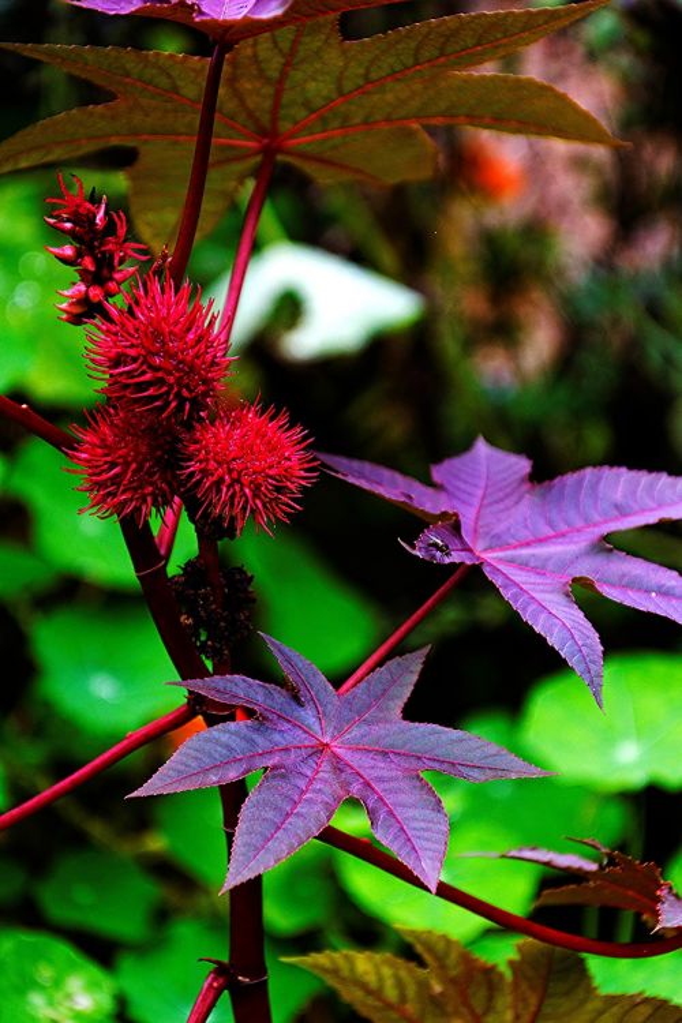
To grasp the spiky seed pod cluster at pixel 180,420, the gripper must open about 64 millimetres.
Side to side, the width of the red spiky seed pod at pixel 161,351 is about 33 millimetres.
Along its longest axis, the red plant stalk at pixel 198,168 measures 59 millimetres.
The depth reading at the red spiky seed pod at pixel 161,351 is 379 millimetres.
